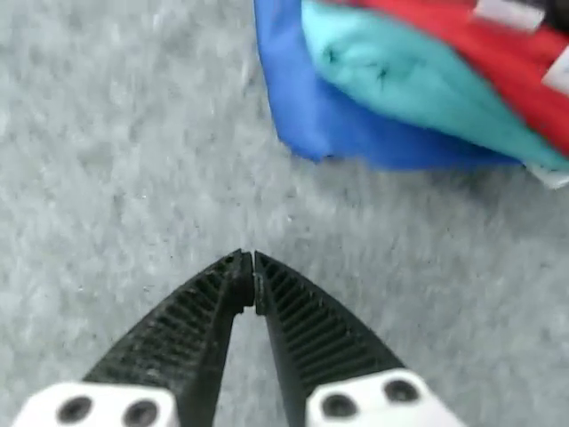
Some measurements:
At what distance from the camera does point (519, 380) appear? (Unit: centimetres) That's 14.4 centimetres.
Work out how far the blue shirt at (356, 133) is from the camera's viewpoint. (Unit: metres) 0.141 metres or so.
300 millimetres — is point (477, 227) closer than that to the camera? Yes
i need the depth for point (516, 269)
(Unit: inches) Estimated at 6.0 inches.
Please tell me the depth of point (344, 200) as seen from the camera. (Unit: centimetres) Around 15.5 centimetres.
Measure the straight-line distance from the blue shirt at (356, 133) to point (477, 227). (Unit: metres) Estimated: 0.061 metres.
